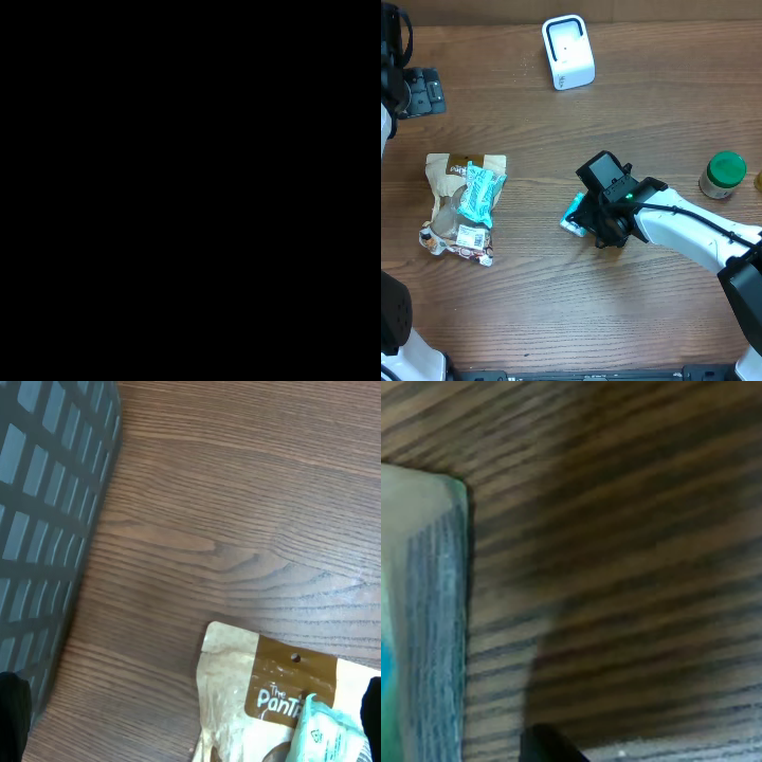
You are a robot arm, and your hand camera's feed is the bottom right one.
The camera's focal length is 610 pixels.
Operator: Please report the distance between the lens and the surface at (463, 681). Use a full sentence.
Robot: The surface at (463, 681) sits 4.0 in from the camera.
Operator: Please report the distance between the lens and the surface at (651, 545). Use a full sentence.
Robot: The surface at (651, 545) sits 3.4 in from the camera.
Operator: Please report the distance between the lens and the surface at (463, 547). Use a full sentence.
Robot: The surface at (463, 547) sits 3.5 in from the camera.
